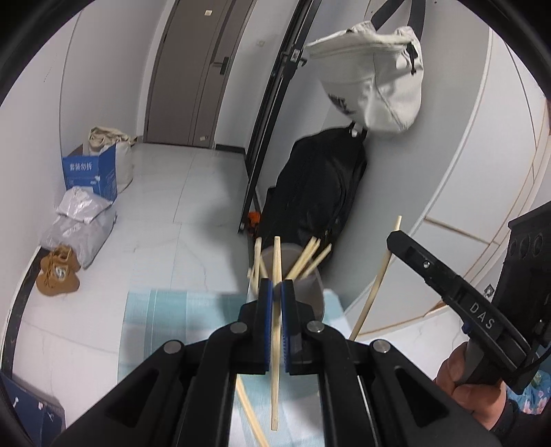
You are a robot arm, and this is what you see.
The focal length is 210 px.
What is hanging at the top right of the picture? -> A white bag
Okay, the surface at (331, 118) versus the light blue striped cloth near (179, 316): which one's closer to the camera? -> light blue striped cloth near (179, 316)
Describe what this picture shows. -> A black gripper is in front of a grey cup of wooden sticks on a striped cloth, with bags and a door in the background and a hand at the right.
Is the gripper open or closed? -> Closed, on a thin wooden stick
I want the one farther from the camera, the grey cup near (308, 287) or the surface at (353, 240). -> surface at (353, 240)
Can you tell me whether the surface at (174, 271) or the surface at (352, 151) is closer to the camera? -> surface at (352, 151)
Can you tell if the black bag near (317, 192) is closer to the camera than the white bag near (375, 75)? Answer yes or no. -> no
